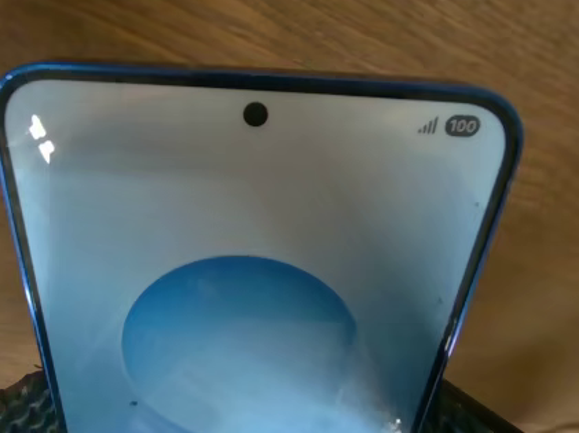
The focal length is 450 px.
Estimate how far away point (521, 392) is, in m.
0.28
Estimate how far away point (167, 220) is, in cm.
7.4
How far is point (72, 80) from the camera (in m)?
0.07
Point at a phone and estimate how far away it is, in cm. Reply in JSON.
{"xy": [255, 211], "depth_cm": 7.3}
